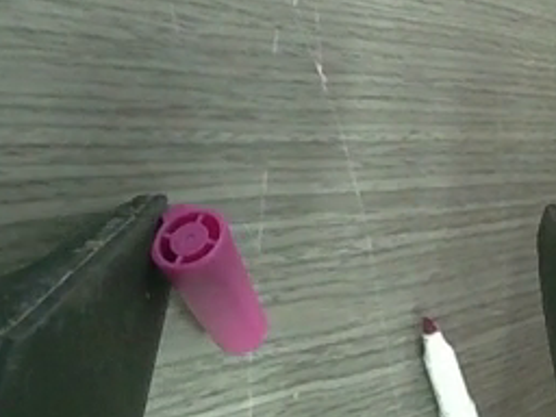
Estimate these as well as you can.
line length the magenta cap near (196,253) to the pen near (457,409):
4.8 inches
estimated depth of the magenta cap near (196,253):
5.3 inches
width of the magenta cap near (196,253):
0.5 inches
